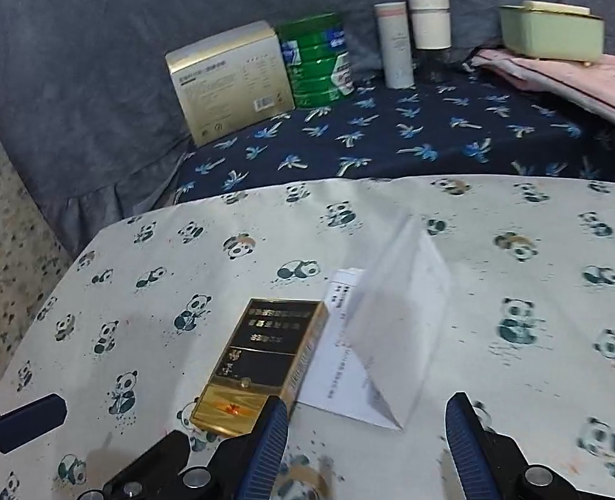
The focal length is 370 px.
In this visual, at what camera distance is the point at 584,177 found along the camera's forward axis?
1.661 feet

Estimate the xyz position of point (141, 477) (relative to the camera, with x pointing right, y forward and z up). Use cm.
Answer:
(-6.2, 10.5, -7.5)

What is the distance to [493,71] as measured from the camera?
2.199 ft

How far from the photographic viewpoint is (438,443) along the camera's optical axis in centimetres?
15.7

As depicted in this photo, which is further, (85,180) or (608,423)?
(85,180)

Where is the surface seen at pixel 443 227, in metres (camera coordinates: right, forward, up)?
(0.108, 0.289, 0.020)

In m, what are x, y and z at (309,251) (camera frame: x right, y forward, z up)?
(0.002, 0.302, -0.001)

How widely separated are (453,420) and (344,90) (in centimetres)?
70.0

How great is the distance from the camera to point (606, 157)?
479mm

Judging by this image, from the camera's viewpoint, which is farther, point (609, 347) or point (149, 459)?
point (609, 347)

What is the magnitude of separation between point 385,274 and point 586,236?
0.20m

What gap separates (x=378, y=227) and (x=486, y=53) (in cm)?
64.5

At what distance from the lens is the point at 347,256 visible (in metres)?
0.28

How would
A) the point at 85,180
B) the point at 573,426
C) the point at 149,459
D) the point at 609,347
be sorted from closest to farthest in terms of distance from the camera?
the point at 149,459 < the point at 573,426 < the point at 609,347 < the point at 85,180

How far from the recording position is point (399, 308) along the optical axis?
0.575 feet

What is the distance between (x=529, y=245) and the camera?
251mm

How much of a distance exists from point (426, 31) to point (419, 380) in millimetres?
720

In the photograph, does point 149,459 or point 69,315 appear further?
point 69,315

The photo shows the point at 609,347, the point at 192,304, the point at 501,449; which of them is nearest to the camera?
the point at 501,449

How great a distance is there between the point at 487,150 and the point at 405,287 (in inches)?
14.35

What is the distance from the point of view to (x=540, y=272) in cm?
22.7

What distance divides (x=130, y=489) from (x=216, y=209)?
1.068ft

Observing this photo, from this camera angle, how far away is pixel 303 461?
16.7 centimetres
